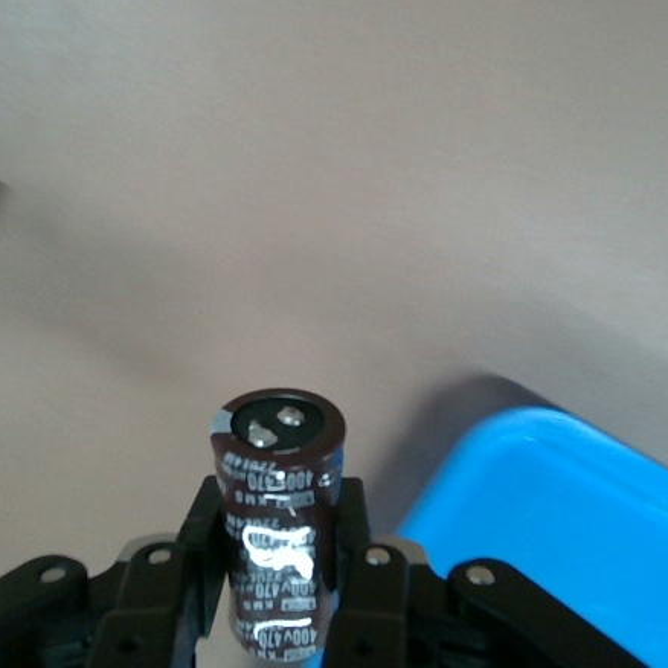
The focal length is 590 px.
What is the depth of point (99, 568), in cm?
29.9
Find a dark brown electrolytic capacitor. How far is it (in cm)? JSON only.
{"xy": [279, 522], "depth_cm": 12.5}
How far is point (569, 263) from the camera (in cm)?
27.5
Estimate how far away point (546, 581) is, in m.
0.312
